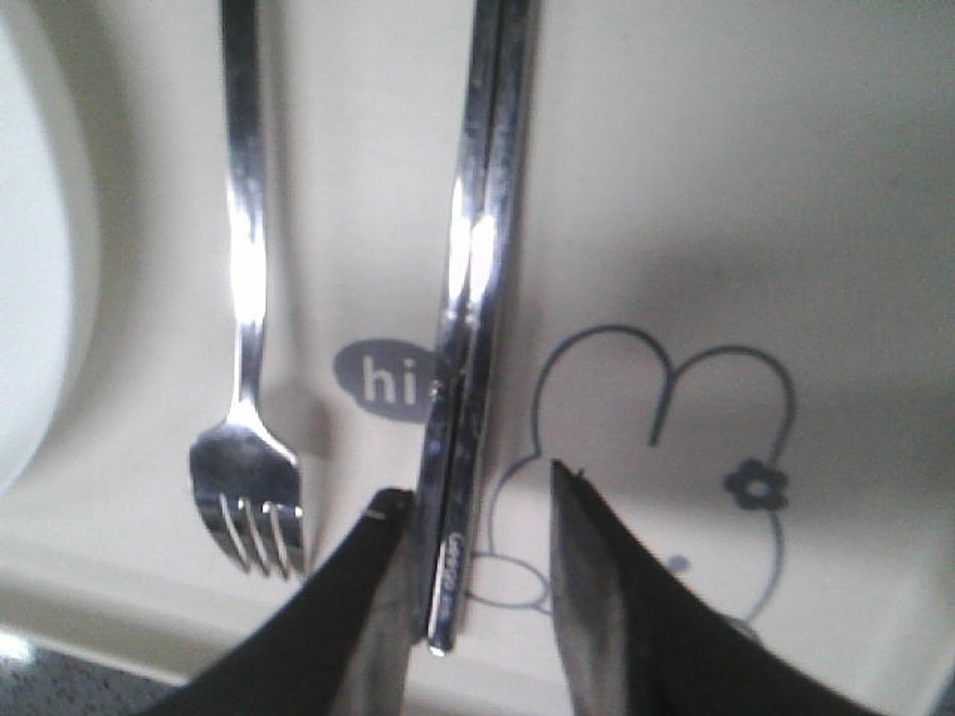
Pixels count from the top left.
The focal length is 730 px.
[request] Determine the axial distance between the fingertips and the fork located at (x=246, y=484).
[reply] 2.9 cm ahead.
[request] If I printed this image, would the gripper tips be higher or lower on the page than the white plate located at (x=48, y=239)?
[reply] The gripper tips are lower in the image.
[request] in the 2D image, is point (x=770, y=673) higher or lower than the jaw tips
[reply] Point (x=770, y=673) is lower in the 2D image.
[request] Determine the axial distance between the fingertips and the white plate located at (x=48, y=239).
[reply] 4.5 cm ahead.
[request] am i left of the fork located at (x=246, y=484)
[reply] no
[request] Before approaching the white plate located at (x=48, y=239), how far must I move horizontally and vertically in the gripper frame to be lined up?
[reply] Shift 8.7 cm left and 3.8 cm up.
